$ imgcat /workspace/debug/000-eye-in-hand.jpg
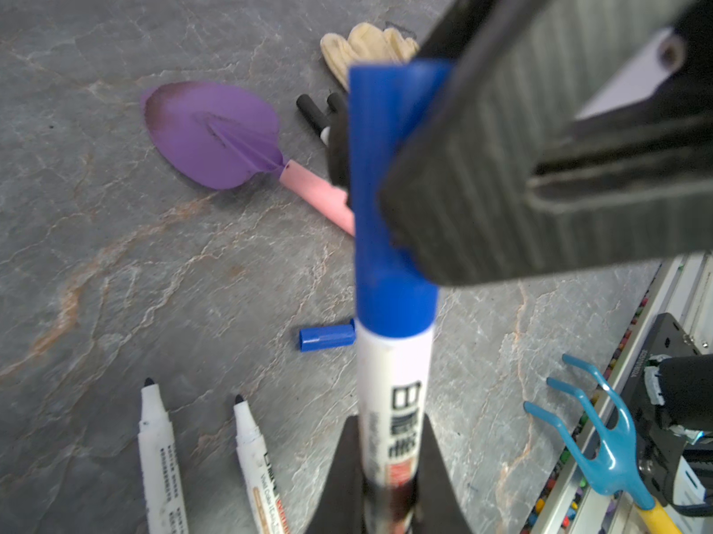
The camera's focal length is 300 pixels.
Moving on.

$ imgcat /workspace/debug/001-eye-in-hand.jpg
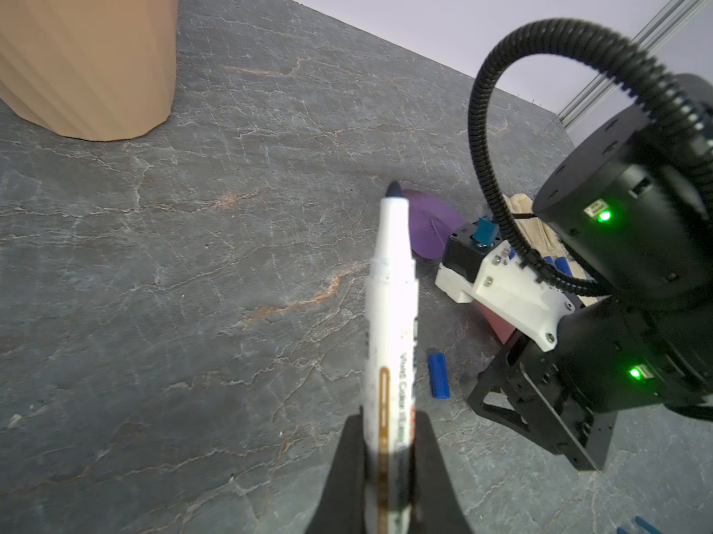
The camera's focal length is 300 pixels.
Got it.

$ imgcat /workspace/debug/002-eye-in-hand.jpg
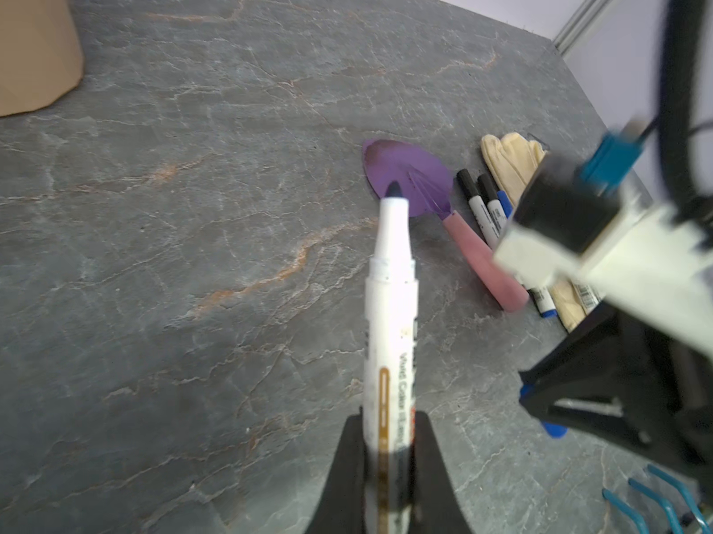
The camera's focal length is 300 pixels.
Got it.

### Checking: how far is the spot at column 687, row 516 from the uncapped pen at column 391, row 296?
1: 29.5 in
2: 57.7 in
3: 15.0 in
3

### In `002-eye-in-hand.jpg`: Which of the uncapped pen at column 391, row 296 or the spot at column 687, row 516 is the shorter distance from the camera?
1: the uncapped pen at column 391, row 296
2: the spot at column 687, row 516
1

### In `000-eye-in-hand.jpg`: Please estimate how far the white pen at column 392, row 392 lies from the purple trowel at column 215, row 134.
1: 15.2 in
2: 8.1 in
2

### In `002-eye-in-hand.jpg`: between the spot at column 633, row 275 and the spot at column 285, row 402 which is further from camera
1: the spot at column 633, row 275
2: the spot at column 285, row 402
2

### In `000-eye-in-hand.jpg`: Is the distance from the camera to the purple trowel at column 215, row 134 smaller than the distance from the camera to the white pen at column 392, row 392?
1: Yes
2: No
2

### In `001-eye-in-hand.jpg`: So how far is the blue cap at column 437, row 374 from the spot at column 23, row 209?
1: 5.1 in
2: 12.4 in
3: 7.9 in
2

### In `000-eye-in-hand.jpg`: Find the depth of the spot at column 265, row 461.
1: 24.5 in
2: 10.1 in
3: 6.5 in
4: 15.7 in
3

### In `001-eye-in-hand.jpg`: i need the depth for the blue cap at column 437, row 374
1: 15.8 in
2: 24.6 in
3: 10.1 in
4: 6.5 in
3

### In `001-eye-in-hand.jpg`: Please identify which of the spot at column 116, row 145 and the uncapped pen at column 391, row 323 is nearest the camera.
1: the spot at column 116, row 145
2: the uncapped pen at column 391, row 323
2

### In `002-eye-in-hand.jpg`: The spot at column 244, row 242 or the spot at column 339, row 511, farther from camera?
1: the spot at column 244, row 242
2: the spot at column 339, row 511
1

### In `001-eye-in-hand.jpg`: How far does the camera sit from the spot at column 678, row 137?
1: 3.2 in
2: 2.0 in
1

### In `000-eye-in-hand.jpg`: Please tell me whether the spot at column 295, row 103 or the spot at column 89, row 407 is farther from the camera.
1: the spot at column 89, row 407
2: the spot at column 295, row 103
2

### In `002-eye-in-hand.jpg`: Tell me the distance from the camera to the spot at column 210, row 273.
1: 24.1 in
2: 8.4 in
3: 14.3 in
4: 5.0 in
2

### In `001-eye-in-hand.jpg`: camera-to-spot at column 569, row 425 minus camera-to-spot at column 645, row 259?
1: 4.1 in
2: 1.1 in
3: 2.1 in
3

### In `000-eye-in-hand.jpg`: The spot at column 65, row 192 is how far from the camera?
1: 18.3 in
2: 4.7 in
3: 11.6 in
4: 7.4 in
4

